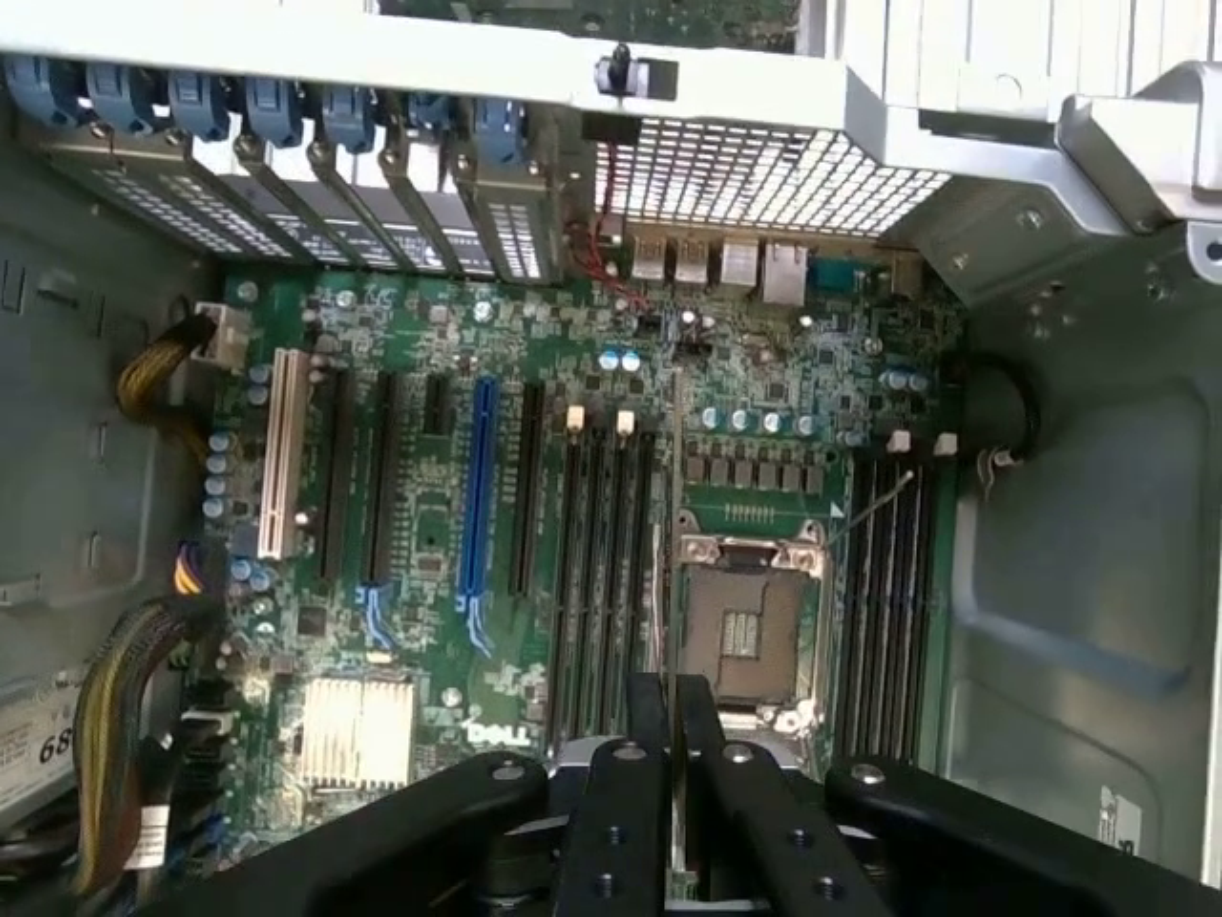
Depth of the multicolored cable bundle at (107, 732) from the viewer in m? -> 0.233
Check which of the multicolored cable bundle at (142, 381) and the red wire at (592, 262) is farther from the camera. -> red wire
